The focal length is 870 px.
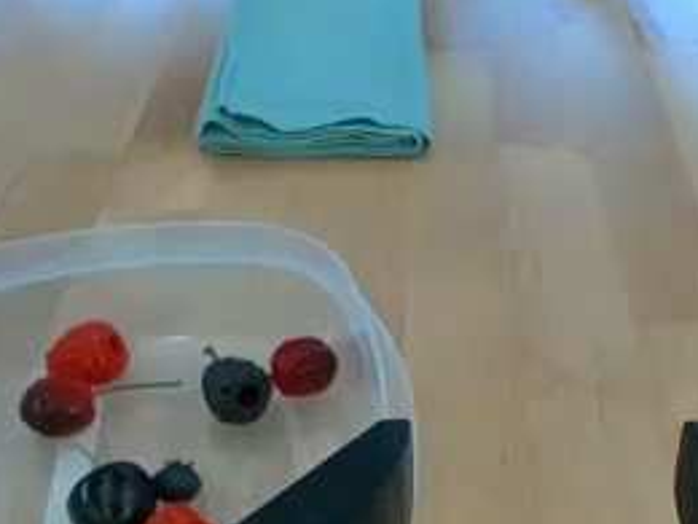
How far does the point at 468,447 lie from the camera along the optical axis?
0.301 meters

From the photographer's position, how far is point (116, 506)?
0.271 metres

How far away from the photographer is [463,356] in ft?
1.100

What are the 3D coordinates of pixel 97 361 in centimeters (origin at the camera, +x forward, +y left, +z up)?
(32.1, 8.8, -3.6)

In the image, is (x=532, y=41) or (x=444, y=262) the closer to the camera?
(x=444, y=262)

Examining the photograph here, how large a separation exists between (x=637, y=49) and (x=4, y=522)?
428 millimetres

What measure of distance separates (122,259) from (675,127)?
296mm

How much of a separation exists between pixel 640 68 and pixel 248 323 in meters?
0.298

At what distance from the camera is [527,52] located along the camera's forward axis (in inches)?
20.57

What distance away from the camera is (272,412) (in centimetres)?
31.6

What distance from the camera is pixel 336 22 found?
1.707 ft

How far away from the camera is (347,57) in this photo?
0.490 m

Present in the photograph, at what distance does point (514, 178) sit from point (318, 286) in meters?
0.137

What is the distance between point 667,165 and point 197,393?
26.0cm

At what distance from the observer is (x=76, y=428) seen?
1.023 feet

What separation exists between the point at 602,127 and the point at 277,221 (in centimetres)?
18.4

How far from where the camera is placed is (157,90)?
1.635ft

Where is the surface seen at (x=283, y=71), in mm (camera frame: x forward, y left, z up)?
(472, 33, 100)

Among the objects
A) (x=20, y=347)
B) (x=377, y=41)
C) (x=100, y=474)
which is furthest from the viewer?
(x=377, y=41)

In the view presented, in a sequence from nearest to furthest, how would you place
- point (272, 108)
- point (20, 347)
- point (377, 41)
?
point (20, 347)
point (272, 108)
point (377, 41)

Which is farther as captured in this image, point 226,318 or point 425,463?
point 226,318

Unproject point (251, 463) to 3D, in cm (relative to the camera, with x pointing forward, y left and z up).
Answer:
(30.0, 3.3, -6.9)

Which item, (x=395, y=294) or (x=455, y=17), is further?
(x=455, y=17)
